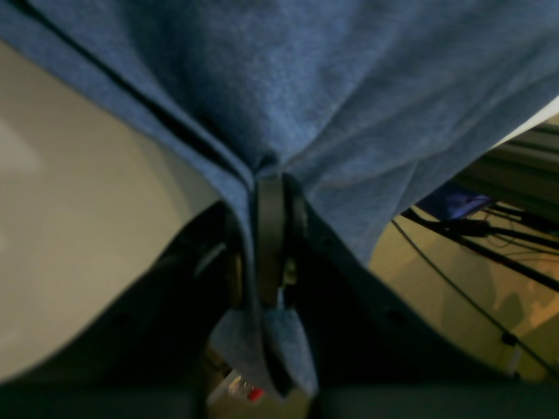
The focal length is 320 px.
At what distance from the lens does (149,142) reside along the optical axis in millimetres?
138

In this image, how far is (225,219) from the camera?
0.320 feet

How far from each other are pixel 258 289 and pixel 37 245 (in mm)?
110

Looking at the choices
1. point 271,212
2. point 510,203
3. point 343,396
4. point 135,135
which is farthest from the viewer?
point 510,203

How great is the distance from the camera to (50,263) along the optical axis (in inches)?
5.55

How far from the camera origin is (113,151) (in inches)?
5.29

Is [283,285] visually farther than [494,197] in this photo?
No

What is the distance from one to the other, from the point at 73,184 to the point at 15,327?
7.9 cm

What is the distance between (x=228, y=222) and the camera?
9.6 centimetres

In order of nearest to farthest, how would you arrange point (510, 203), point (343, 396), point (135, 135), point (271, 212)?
point (343, 396) < point (271, 212) < point (135, 135) < point (510, 203)

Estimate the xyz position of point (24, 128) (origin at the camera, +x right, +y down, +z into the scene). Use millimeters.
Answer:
(-103, -33, 121)

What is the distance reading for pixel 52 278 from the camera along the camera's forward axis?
14.3 cm

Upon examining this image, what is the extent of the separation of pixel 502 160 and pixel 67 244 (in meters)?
0.339

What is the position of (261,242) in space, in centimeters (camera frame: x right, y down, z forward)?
(-0.6, 1.0, 9.6)

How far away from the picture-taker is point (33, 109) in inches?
4.73

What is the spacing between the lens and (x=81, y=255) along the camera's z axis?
5.69 inches

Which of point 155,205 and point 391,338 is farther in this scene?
point 155,205

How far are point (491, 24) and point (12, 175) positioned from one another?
23.0 centimetres

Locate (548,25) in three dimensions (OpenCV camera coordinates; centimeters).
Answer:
(14.0, -9.6, 17.2)

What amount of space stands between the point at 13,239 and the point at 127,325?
115mm

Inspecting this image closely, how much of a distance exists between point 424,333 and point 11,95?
0.518 ft

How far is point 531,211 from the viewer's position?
284mm

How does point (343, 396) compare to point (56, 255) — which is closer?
point (343, 396)
